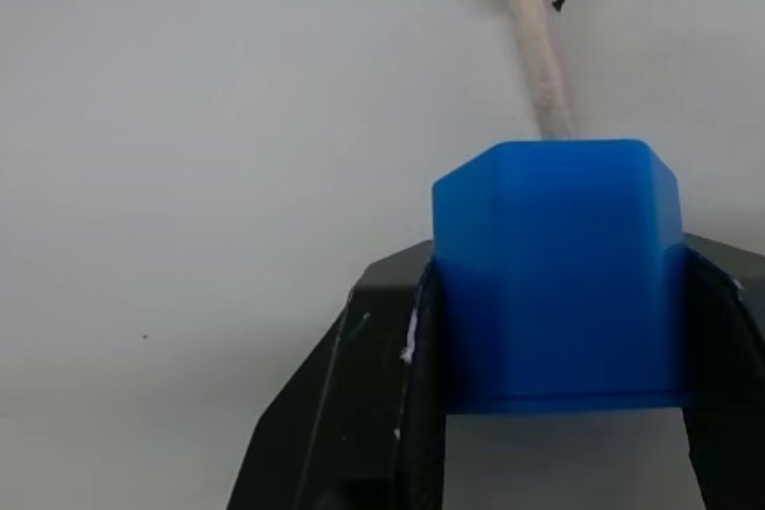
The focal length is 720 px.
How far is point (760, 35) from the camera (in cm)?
11.3
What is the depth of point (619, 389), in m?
0.08
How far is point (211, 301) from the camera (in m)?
0.11
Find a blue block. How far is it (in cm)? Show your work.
Location: (554, 268)
Edge pixels: (555, 142), (565, 411)
Apparent size = √((565 - 555)² + (411 - 142)²) = 269 px
Actual size ≈ 2.9 cm
Depth = focal length × actual size / apparent size = 720 × 2.9 / 269 = 7.8 cm
